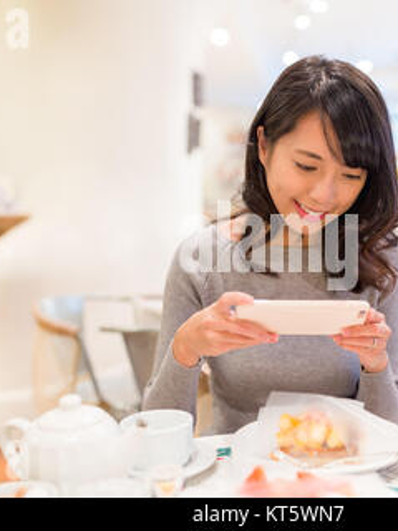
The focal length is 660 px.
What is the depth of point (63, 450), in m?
0.73
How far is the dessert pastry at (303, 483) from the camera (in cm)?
67.1
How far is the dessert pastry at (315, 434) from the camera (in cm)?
92.8
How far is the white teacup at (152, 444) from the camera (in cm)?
81.2
